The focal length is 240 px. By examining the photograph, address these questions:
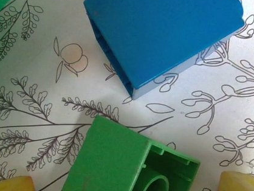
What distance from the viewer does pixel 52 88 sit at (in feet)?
0.328

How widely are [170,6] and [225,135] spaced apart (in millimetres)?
57

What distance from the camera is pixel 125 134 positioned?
0.073 meters

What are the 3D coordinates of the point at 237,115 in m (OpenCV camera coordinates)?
(0.046, 0.008, 0.098)

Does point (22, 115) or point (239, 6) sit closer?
point (239, 6)

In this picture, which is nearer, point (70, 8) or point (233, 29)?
point (233, 29)

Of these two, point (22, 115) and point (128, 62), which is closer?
point (128, 62)

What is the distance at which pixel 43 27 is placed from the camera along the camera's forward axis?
0.103m

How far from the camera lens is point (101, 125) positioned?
8.3 cm

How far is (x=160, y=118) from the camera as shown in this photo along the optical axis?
9.8cm

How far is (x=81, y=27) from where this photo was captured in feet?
0.339

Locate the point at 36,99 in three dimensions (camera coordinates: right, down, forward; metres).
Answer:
(-0.038, 0.002, 0.099)

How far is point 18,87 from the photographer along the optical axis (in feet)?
0.328

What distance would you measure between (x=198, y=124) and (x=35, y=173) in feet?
0.230

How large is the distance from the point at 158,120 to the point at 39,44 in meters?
0.061

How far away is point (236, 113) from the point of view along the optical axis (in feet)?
0.323

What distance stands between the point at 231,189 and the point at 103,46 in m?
0.071
